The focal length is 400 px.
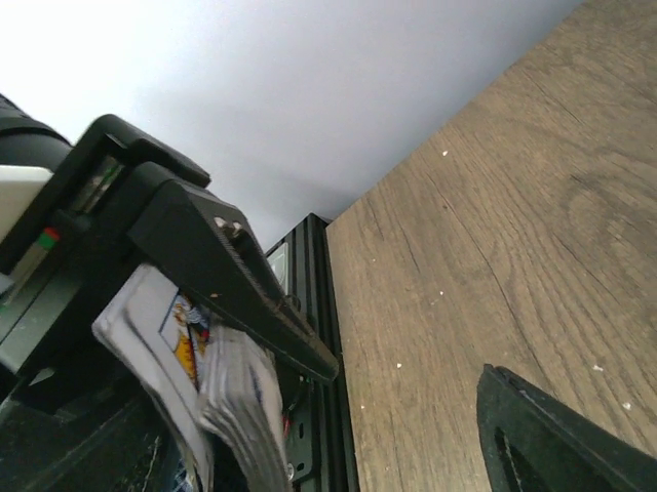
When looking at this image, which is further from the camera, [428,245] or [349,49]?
[349,49]

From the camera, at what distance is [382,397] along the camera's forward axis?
0.373 metres

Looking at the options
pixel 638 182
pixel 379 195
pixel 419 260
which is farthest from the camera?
pixel 379 195

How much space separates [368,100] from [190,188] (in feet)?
1.612

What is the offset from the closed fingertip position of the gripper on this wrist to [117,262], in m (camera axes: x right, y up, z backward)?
(-0.062, 0.030, -0.020)

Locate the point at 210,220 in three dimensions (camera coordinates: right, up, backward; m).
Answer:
(-0.033, 0.007, -0.116)

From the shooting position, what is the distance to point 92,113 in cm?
54.3

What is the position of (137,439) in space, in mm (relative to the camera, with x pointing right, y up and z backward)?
(-31, -32, -65)

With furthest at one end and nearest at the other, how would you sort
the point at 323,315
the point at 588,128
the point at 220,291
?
the point at 323,315 → the point at 588,128 → the point at 220,291

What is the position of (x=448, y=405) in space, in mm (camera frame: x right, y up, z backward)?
(97, -128, -319)

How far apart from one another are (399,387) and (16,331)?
1.035ft

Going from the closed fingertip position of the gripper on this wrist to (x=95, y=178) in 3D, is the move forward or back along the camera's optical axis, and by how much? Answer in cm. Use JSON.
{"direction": "forward", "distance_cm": 1.8}

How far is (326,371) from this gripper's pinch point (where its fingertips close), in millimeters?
34

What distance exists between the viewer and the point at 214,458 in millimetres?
82

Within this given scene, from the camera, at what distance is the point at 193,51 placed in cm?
50.2

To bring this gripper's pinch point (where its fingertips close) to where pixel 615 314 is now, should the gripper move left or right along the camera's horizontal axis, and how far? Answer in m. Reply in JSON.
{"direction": "right", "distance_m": 0.189}

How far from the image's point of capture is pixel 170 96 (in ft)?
1.760

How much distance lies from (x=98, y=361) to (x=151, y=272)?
0.054m

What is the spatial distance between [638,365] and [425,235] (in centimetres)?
23.0

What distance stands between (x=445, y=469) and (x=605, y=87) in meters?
0.354

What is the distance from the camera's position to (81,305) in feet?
0.369

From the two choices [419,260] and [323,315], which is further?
[323,315]

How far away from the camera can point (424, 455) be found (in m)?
0.313

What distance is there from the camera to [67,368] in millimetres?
125

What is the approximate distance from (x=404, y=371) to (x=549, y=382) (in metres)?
0.128

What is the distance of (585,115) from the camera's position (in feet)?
1.171

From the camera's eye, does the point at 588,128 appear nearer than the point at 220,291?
No
